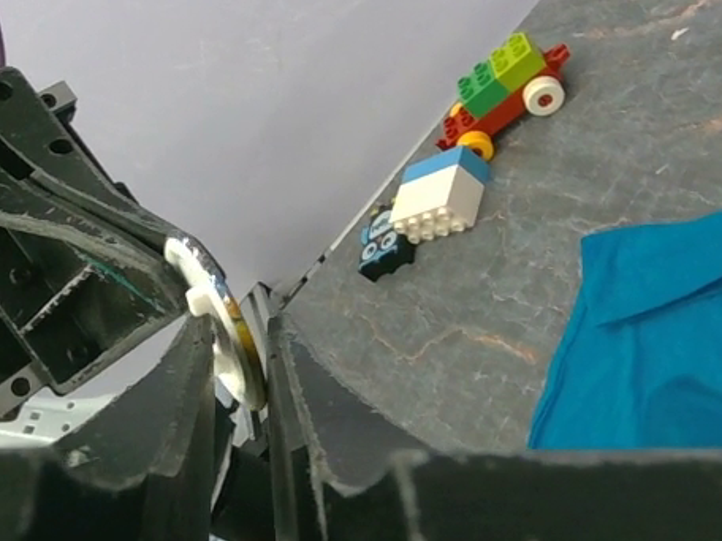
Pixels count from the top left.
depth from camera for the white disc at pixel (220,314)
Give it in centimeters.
14.4 cm
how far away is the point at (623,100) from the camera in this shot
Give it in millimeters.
485 mm
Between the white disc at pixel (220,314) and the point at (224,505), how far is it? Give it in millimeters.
348 mm
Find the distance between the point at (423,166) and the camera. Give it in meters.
0.567 m
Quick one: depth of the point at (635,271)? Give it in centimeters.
38.2 cm
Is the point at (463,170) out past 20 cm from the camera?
yes
